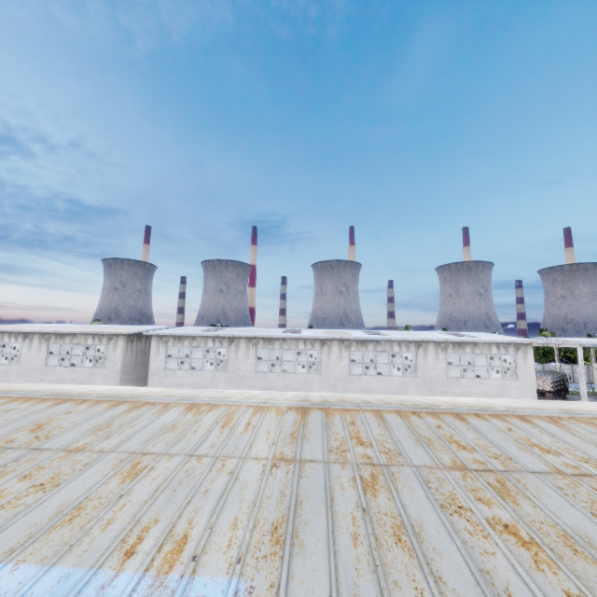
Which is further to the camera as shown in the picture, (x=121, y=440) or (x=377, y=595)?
(x=121, y=440)

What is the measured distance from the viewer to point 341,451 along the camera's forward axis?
6.50 m

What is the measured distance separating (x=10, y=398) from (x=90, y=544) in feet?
28.3

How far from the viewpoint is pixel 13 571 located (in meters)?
3.51

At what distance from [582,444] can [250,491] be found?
7.70 metres

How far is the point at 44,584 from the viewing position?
132 inches

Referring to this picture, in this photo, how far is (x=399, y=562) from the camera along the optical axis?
3.71 m

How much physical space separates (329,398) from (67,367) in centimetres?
2648

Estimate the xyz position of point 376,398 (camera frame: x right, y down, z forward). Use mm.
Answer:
(3268, 4207, 12523)

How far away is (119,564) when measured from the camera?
3.61 metres

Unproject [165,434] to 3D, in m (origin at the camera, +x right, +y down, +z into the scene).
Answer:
(-3.20, 3.27, 7.19)

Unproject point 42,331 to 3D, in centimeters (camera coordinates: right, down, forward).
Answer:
(-2296, 297, 2677)

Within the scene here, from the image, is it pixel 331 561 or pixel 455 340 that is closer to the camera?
pixel 331 561

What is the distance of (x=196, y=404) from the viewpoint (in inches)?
367

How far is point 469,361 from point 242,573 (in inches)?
1460

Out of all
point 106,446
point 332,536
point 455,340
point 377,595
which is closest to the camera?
point 377,595

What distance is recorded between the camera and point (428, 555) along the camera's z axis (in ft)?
12.5

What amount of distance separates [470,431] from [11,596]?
341 inches

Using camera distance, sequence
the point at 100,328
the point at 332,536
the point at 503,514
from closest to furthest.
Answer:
the point at 332,536 < the point at 503,514 < the point at 100,328

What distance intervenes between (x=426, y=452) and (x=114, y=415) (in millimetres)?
8116

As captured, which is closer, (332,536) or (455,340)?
(332,536)

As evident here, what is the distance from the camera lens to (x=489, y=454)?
6.43 meters

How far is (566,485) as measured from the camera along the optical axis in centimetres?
536
